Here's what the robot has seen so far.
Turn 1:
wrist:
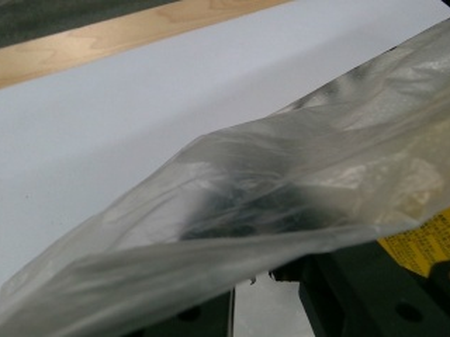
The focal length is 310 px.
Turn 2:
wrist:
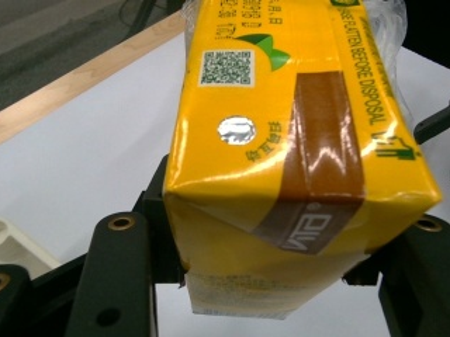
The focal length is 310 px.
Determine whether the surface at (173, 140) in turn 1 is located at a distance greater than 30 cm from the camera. No
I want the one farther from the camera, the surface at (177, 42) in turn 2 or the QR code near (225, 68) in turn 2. surface at (177, 42) in turn 2
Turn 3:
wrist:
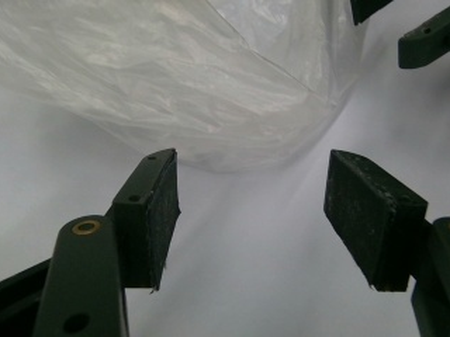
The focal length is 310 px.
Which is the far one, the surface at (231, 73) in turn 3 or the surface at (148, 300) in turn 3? surface at (231, 73) in turn 3
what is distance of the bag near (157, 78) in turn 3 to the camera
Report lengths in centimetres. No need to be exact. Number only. 19
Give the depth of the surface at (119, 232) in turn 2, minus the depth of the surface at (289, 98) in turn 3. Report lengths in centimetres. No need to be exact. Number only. -14
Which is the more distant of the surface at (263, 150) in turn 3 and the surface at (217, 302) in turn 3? surface at (263, 150) in turn 3
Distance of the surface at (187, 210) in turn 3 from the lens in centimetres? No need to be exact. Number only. 16
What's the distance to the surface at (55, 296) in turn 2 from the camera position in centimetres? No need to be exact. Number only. 7
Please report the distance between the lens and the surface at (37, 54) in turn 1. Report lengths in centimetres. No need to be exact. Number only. 24
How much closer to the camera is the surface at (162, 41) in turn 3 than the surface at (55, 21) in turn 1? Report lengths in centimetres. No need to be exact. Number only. 93
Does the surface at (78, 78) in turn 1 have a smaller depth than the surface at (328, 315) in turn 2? Yes
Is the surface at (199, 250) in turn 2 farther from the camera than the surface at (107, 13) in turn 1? No
